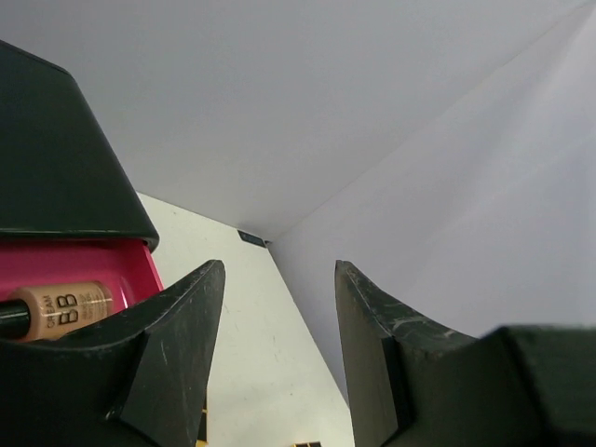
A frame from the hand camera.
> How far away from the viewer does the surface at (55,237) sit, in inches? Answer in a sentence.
The surface at (55,237) has a depth from the camera of 8.9 inches.
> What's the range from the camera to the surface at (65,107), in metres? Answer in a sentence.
Looking through the camera, the surface at (65,107) is about 0.313 metres away.
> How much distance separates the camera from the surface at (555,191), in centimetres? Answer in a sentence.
The estimated depth of the surface at (555,191) from the camera is 74.1 centimetres.
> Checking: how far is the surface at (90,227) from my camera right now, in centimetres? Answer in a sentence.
Measured from the camera, the surface at (90,227) is 25.0 centimetres away.
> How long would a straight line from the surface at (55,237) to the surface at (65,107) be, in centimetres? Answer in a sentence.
The surface at (65,107) lies at a distance from the surface at (55,237) of about 14.9 centimetres.
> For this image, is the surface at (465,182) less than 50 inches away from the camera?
yep
